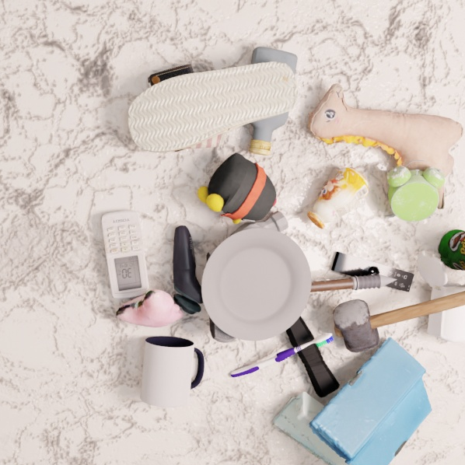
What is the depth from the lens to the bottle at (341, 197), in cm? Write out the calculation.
Edge pixels: (360, 173), (312, 222)
True size parallel to the image plane ≈ 11.3 cm
Size in the image = √((360 − 312)² + (222 − 173)²) = 69 px
Focal length ≈ 710 px
Distance = focal length × true size ÷ size in the image = 710 × 11.3 ÷ 69 = 116.3 cm
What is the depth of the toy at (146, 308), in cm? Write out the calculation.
Edge pixels: (120, 320), (171, 295)
True size parallel to the image plane ≈ 9.0 cm
Size in the image = √((171 − 120)² + (320 − 295)²) = 57 px
Distance = focal length × true size ÷ size in the image = 710 × 9.0 ÷ 57 = 112.1 cm
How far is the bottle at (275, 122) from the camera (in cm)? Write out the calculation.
Edge pixels: (276, 49), (258, 154)
True size parallel to the image plane ≈ 17.0 cm
Size in the image = √((276 − 258)² + (154 − 49)²) = 107 px
Distance = focal length × true size ÷ size in the image = 710 × 17.0 ÷ 107 = 112.8 cm
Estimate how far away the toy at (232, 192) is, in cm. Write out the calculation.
Edge pixels: (215, 170), (267, 215)
True size parallel to the image plane ≈ 10.8 cm
Size in the image = √((267 − 215)² + (215 − 170)²) = 69 px
Distance = focal length × true size ÷ size in the image = 710 × 10.8 ÷ 69 = 111.1 cm
